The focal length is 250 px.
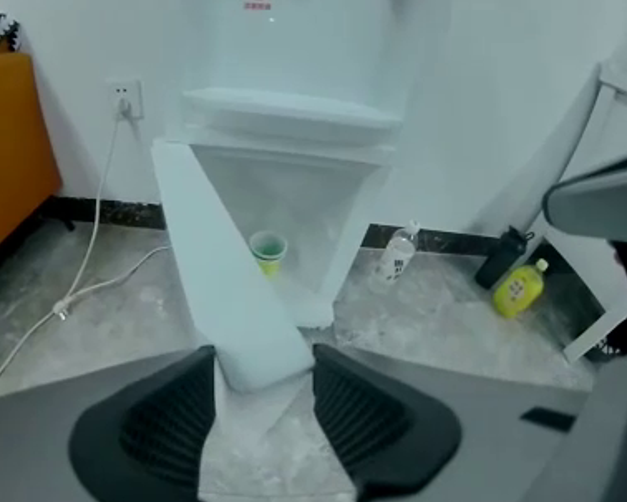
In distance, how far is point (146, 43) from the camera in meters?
0.33

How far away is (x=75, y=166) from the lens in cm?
45.9

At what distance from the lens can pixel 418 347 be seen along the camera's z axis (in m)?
0.59

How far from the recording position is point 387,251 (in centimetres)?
60.7

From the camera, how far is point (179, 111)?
211 millimetres

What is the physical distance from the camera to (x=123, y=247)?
0.56m

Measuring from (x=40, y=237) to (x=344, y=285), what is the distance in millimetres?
919

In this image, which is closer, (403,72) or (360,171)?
(403,72)

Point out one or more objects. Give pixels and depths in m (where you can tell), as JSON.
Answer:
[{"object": "green cup", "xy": [267, 249], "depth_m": 0.496}, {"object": "clear bottle", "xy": [398, 249]}, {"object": "yellow bottle", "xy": [521, 287]}]

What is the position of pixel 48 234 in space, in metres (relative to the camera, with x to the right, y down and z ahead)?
(-0.792, -0.029, 0.500)

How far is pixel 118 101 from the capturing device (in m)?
0.39

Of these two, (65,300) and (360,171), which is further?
(65,300)

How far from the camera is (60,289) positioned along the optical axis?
414 millimetres

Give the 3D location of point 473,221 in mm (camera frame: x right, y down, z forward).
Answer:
(537, -89, 794)

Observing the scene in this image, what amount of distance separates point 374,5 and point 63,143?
0.74 meters

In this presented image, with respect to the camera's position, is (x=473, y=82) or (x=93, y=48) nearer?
(x=93, y=48)

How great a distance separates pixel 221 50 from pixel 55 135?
599 mm

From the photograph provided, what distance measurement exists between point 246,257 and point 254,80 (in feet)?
0.71
